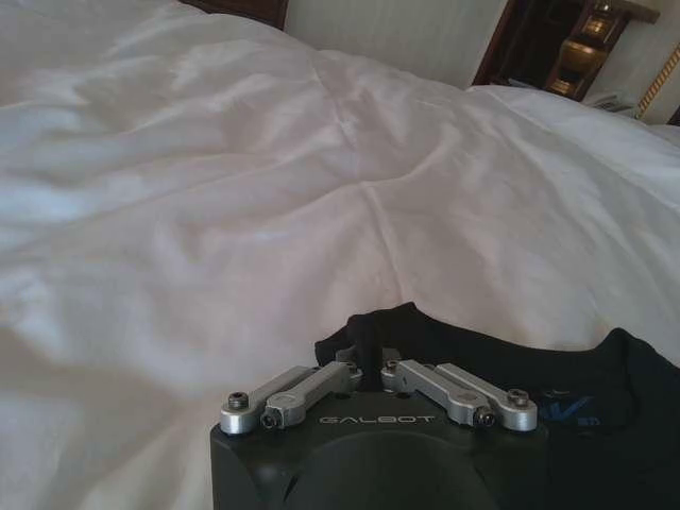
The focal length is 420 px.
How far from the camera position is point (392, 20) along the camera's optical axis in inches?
116.29

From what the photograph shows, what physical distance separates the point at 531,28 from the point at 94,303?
3578mm

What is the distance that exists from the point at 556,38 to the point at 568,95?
1195 millimetres

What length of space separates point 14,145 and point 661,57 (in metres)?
2.447

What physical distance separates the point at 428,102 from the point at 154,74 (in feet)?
1.758

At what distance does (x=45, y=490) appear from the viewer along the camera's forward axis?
146mm

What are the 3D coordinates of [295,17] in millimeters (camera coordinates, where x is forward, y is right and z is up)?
(2827, -315, 1654)

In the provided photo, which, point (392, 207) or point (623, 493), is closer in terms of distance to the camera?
point (623, 493)

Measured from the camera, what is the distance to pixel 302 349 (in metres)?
0.226

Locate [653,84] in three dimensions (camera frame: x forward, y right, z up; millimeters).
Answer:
(1889, 1415, 801)

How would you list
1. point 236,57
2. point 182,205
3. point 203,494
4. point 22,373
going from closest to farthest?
1. point 203,494
2. point 22,373
3. point 182,205
4. point 236,57

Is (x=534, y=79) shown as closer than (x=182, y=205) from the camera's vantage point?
No

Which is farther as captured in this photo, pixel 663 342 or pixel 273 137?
pixel 273 137

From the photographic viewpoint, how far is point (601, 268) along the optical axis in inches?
16.27

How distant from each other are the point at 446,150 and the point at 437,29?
2925 millimetres

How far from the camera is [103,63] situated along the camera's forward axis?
1.641ft

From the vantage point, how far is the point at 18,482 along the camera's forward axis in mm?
147

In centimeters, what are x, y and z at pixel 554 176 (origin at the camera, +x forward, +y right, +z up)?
(65.8, 33.5, 13.3)

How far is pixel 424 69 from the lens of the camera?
319.1cm

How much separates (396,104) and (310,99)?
0.731 ft

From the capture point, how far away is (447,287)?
11.90 inches

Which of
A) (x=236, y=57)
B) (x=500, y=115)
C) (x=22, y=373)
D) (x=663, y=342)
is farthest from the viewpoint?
(x=500, y=115)

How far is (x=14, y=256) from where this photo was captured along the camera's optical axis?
23.6 cm
